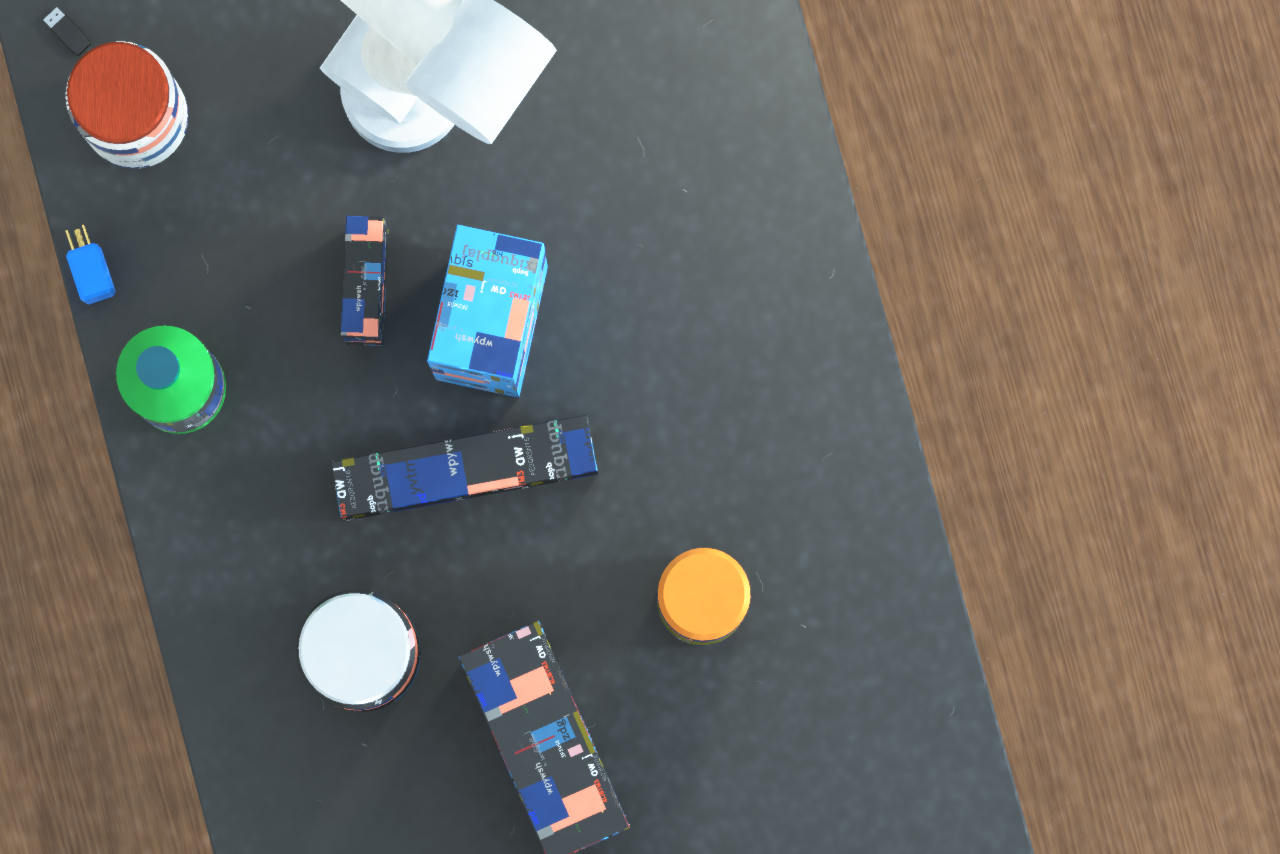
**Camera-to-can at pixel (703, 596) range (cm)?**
342

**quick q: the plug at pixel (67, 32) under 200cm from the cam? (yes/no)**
no

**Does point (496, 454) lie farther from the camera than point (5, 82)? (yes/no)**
no

